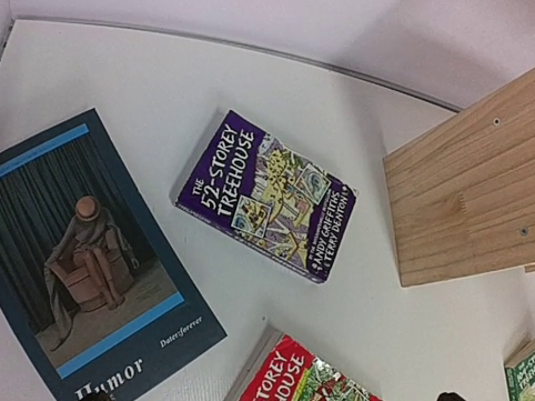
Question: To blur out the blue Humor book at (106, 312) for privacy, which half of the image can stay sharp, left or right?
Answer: Right.

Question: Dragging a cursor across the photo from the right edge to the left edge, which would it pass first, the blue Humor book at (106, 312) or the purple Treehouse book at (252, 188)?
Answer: The purple Treehouse book.

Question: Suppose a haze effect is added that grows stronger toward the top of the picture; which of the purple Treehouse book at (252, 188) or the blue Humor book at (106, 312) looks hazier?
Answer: The purple Treehouse book.

